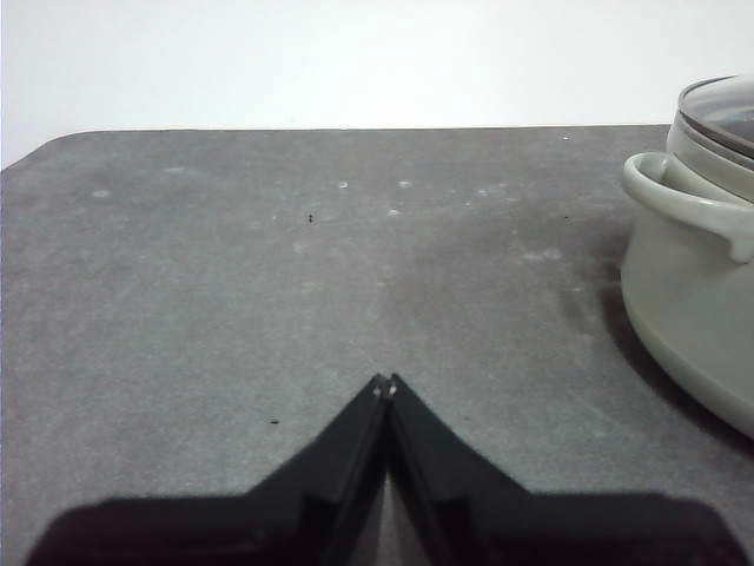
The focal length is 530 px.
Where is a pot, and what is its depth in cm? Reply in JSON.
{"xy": [687, 270], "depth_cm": 26.0}
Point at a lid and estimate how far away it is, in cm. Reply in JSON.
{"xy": [705, 103], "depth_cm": 31.5}
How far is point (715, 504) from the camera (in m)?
0.242
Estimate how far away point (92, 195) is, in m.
0.537
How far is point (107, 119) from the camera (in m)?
0.720
